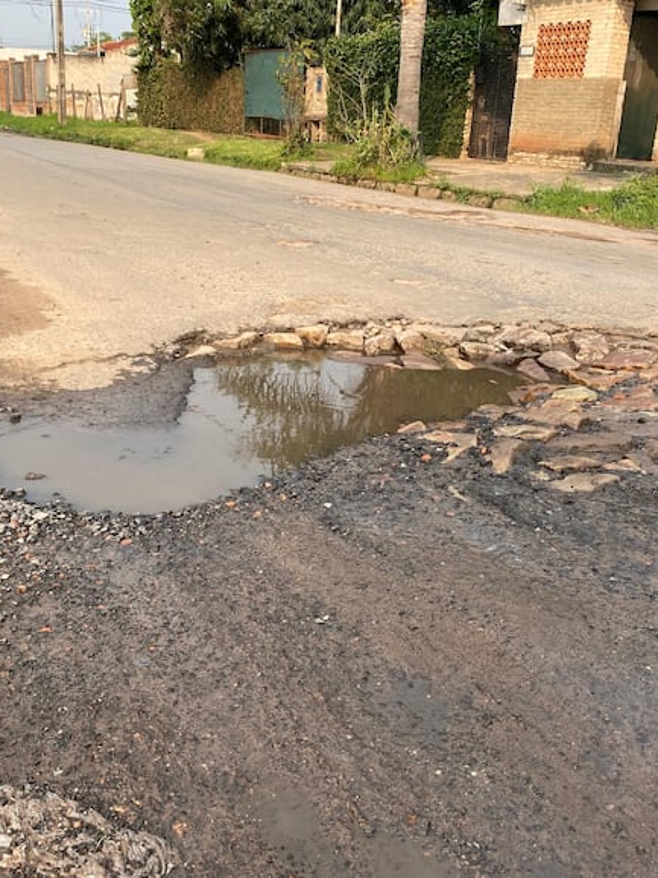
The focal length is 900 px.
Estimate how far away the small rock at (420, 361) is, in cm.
554.3
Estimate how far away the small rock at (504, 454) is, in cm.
405.3
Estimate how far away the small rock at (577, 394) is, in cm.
494.5
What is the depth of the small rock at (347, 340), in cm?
585.2
